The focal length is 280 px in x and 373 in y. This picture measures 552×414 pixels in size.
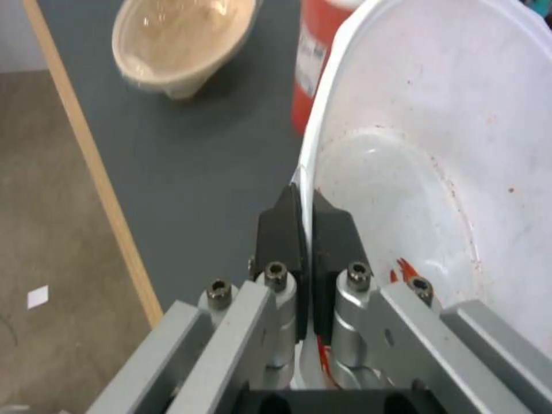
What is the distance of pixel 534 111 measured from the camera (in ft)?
0.57

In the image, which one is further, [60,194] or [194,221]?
[60,194]

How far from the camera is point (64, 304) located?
39.26 inches

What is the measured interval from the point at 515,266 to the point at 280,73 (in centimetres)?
36.2

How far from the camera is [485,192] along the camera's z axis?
196mm

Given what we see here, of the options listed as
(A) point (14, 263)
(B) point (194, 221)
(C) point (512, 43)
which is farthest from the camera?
(A) point (14, 263)

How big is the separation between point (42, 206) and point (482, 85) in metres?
1.41

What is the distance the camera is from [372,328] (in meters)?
0.08

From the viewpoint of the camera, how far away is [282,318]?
0.289 feet

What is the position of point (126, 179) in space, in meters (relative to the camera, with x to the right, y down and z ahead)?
(-0.191, -0.025, 0.353)

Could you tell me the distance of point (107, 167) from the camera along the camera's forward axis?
1.165ft

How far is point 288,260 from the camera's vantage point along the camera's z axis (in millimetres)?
97

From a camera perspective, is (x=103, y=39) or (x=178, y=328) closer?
(x=178, y=328)

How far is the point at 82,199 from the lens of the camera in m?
1.13

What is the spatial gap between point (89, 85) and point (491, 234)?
486 millimetres

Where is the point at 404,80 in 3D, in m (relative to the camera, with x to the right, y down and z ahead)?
(0.087, -0.064, 0.190)

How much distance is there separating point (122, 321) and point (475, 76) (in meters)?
1.15

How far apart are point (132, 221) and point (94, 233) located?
0.94 metres

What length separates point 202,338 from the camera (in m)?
0.08

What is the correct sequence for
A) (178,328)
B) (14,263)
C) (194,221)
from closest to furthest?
(178,328)
(194,221)
(14,263)

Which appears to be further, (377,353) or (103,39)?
(103,39)

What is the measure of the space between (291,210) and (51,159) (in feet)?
4.69

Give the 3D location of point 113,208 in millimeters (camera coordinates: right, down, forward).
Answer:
(-200, 3, 339)
